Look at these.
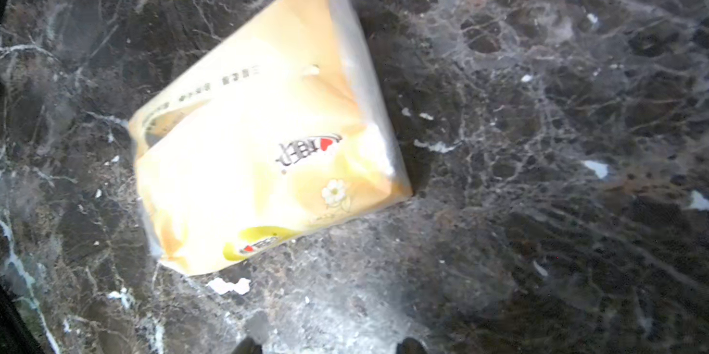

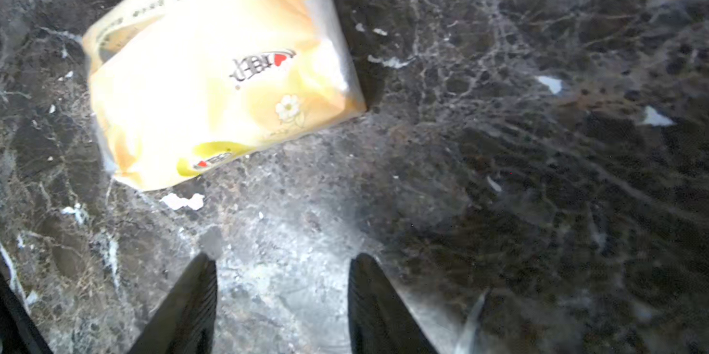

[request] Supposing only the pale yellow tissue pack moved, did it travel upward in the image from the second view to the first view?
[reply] no
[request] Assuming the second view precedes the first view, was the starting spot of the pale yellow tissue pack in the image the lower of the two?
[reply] no
